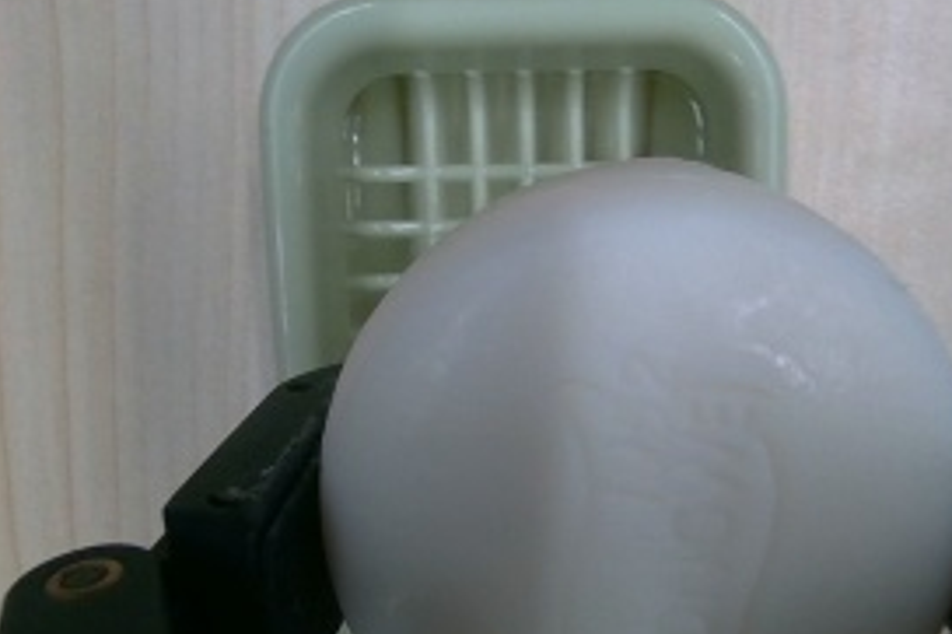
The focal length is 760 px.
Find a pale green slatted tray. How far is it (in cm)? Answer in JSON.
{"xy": [323, 103], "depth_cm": 11.8}
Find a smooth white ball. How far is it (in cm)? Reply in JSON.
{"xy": [652, 478], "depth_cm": 6.5}
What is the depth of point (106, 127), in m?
0.148
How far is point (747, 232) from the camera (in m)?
0.067
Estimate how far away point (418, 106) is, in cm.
12.9
